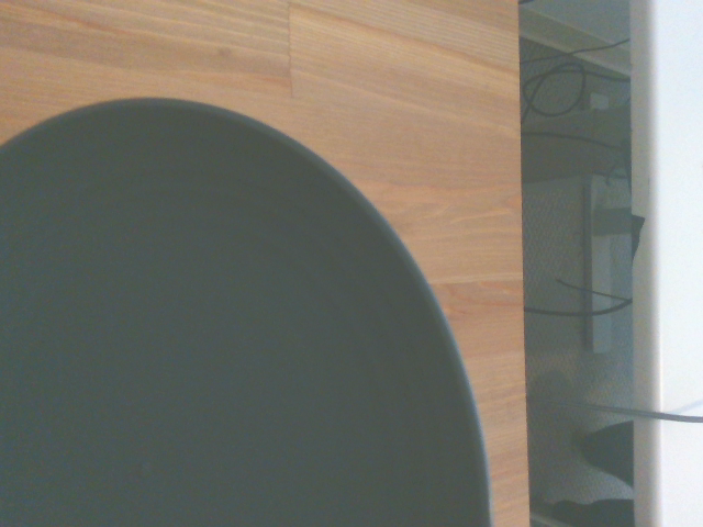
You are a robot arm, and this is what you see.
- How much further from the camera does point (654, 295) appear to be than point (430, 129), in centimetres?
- approximately 12.3 centimetres
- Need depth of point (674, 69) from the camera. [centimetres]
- approximately 51.4 centimetres
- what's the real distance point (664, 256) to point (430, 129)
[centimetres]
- approximately 23.8 centimetres
